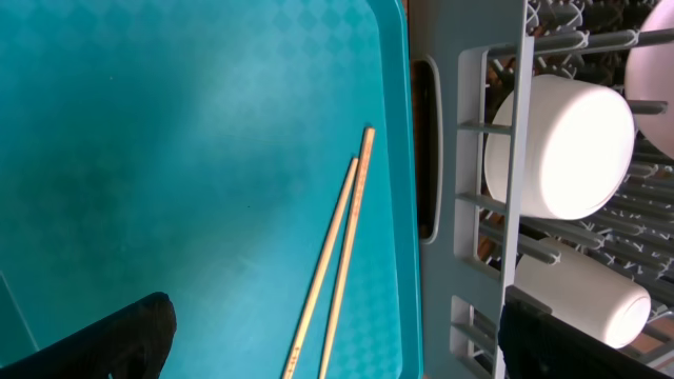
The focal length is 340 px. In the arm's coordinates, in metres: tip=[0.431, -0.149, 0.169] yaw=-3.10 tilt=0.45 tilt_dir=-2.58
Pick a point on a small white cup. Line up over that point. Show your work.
Small white cup: at (581, 121)
Spot straight below the gripper: (247, 184)
Gap right in the image ~ 0.210 m
Gap up in the image ~ 0.047 m
Image right, in the arm's axes = (cos(yaw), sin(yaw)) = (cos(-3.10), sin(-3.10)) = (-0.999, -0.042)
Image up, in the arm's axes = (-sin(yaw), cos(yaw)) = (0.042, -0.999)
Move = gap right * image right + gap up * image up = 0.210 * (-0.999, -0.042) + 0.047 * (0.042, -0.999) = (-0.208, -0.056) m
Goal = tip + move = (0.431, -0.149) + (-0.208, -0.056) = (0.223, -0.205) m
Length of the move = sqrt((-0.208)**2 + (-0.056)**2) = 0.215 m
Lined up already (within 0.02 m)? 0.215 >= 0.02, so no
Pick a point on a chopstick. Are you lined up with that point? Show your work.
Chopstick: at (308, 312)
Spot straight below the gripper: (247, 184)
Gap right in the image ~ 0.044 m
Gap up in the image ~ -0.116 m
Image right, in the arm's axes = (cos(yaw), sin(yaw)) = (cos(-3.10), sin(-3.10)) = (-0.999, -0.042)
Image up, in the arm's axes = (-sin(yaw), cos(yaw)) = (0.042, -0.999)
Move = gap right * image right + gap up * image up = 0.044 * (-0.999, -0.042) + (-0.116) * (0.042, -0.999) = (-0.049, 0.114) m
Goal = tip + move = (0.431, -0.149) + (-0.049, 0.114) = (0.382, -0.035) m
Length of the move = sqrt((-0.049)**2 + 0.114**2) = 0.124 m
Lined up (within 0.02 m)? 0.124 >= 0.02, so no
